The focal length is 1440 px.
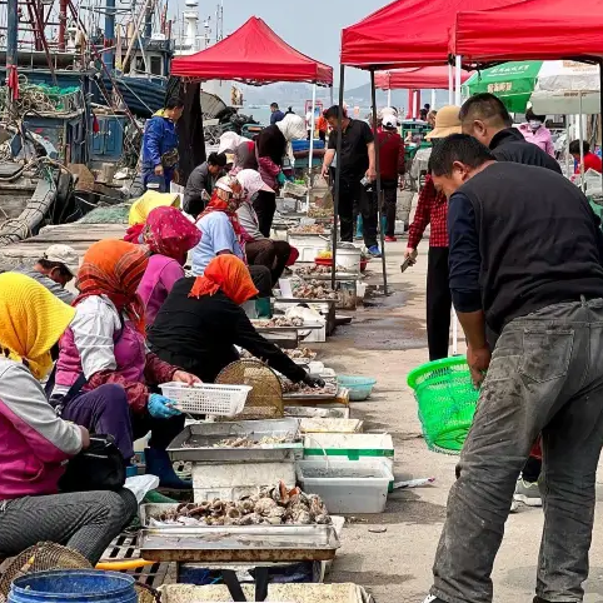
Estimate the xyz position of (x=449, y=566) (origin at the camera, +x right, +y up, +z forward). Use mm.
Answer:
(564, -1007, 5475)

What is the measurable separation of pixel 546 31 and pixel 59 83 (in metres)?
34.5

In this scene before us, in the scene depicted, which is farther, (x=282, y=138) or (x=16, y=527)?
(x=282, y=138)

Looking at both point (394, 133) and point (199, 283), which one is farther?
point (394, 133)

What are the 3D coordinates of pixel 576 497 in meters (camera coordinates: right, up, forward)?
(1.07, -0.76, 5.59)

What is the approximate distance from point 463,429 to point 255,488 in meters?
1.07

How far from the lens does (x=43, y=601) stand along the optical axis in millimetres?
4377

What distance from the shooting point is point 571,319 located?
17.8ft

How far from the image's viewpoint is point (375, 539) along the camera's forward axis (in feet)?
22.6

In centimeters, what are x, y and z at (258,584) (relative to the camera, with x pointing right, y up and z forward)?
(-16, -103, 527)

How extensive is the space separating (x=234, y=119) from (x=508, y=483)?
34838mm

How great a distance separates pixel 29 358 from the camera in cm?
541

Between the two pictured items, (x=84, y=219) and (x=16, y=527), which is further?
(x=84, y=219)

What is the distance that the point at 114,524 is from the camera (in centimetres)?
540

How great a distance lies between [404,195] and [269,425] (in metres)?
20.8

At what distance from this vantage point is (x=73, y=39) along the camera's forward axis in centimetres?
5849

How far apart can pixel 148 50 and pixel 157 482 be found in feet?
165

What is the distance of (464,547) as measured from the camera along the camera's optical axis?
5.45 metres

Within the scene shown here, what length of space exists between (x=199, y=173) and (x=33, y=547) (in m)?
10.9

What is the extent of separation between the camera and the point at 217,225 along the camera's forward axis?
474 inches

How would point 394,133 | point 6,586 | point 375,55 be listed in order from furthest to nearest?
point 394,133
point 375,55
point 6,586

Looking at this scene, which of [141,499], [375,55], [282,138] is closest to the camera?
[141,499]

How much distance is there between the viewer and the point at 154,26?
6390cm
